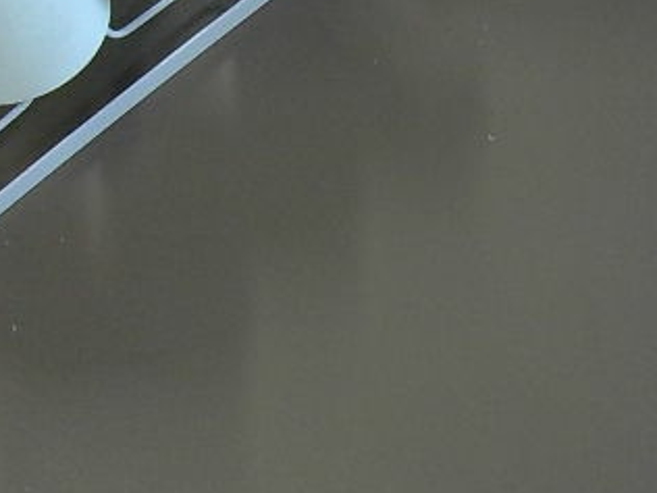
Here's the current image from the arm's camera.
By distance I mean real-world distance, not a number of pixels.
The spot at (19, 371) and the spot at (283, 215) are 13 cm apart.
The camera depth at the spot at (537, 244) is 41 cm.
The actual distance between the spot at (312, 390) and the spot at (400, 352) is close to 4 cm.
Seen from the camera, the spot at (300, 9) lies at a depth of 45 cm.
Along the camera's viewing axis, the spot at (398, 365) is 41 cm out.
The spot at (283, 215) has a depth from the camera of 43 cm.
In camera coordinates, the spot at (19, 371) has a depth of 43 cm.
